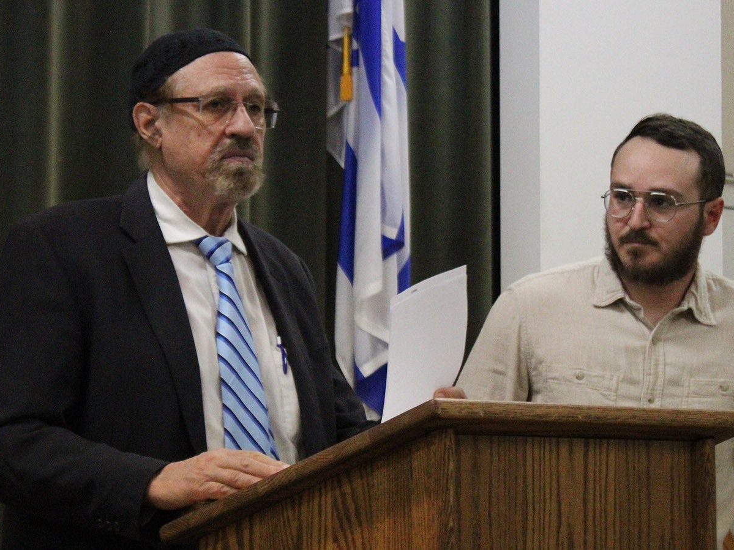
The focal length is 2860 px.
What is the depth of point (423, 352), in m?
3.94
